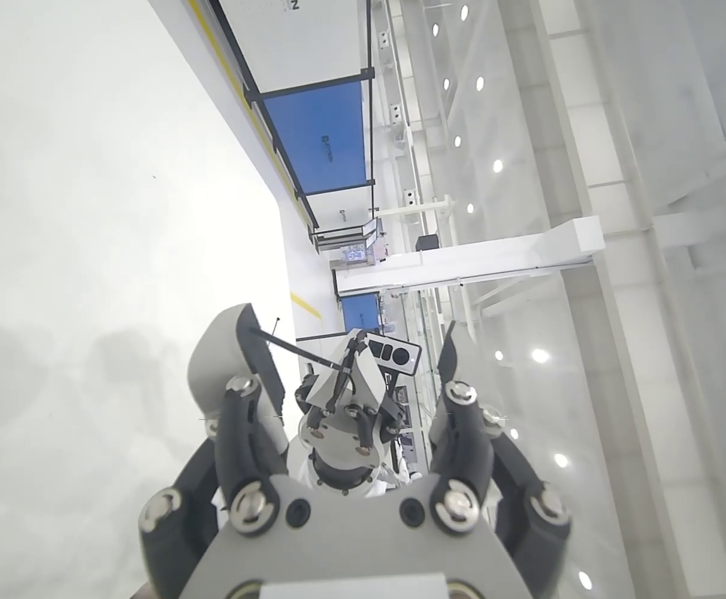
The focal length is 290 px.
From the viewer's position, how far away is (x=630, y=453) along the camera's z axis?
2.952 meters

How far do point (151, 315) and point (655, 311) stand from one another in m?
4.179

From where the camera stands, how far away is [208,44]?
62.16 inches

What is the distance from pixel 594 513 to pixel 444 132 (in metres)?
7.092

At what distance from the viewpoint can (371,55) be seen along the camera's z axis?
1998mm

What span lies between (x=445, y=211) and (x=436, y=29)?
3677 mm

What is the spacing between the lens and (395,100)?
6011 millimetres

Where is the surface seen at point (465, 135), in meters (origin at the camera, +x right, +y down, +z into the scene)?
(1.958, -3.132, 5.487)

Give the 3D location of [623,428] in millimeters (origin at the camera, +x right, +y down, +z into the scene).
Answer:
(3060, 1514, 3074)

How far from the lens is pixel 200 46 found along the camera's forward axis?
1.474 metres

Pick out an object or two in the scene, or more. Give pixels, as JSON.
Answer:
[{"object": "thin black zip tie", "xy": [301, 351]}]

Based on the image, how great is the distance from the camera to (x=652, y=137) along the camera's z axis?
304.6cm

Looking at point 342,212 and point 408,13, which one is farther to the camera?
point 408,13

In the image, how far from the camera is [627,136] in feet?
10.780

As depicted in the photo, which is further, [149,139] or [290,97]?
[290,97]

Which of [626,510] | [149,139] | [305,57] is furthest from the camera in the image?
[626,510]

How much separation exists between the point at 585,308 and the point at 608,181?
5.181 feet

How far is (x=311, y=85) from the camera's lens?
2131mm
